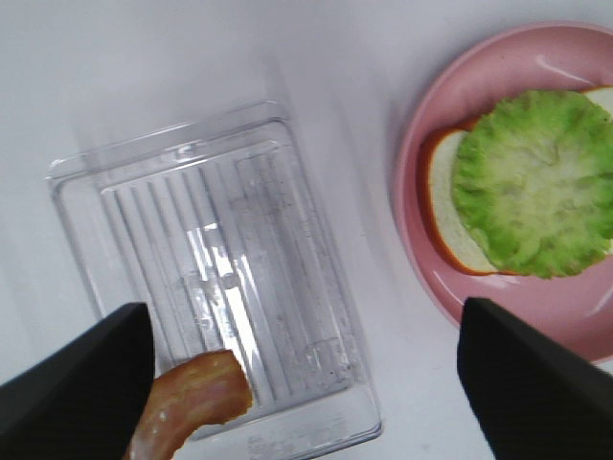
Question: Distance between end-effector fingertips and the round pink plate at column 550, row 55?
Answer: roughly 10.8 inches

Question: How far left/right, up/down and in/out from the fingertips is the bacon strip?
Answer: left by 2.4 inches, then down by 5.6 inches, then forward by 5.6 inches

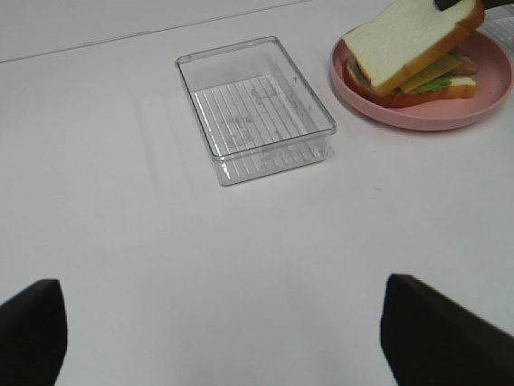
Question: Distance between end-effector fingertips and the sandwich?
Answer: roughly 17.7 inches

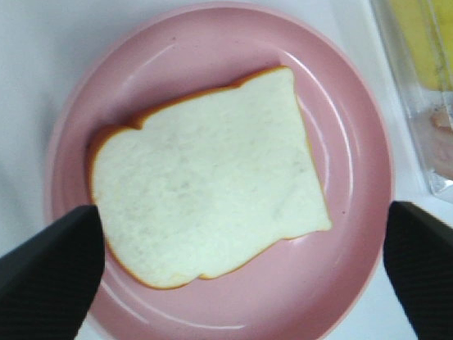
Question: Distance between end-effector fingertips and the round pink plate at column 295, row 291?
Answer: roughly 6.7 inches

